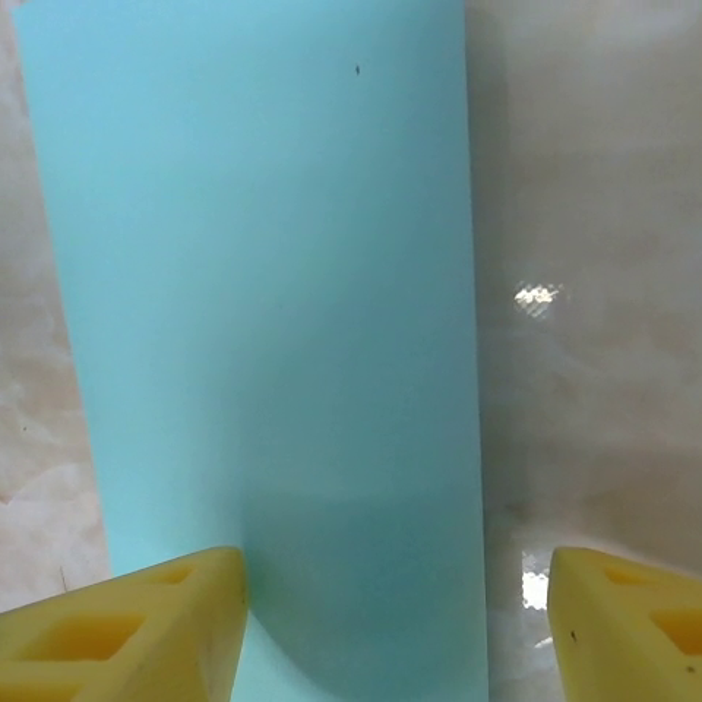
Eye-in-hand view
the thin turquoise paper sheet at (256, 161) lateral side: Left
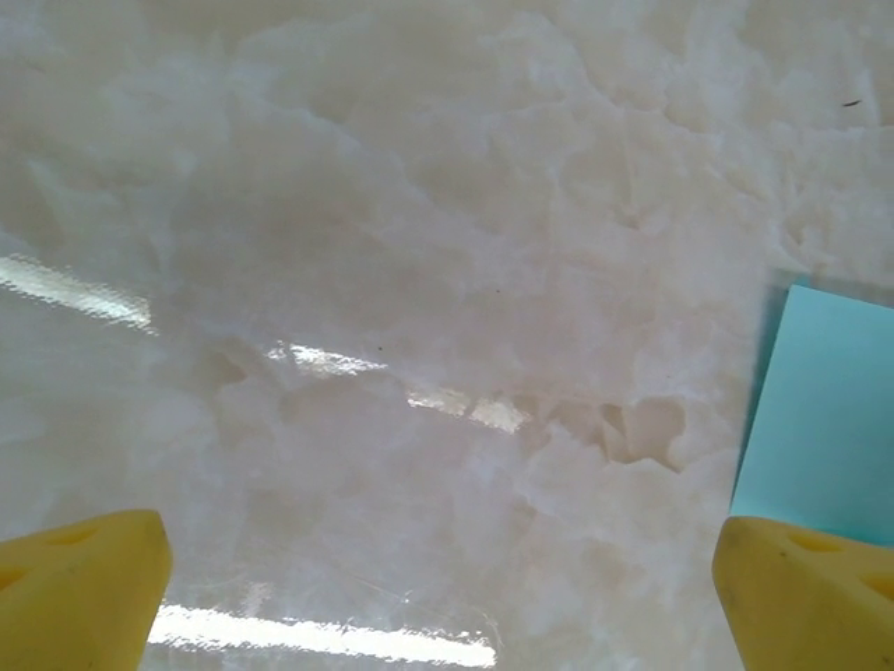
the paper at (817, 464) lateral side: Right
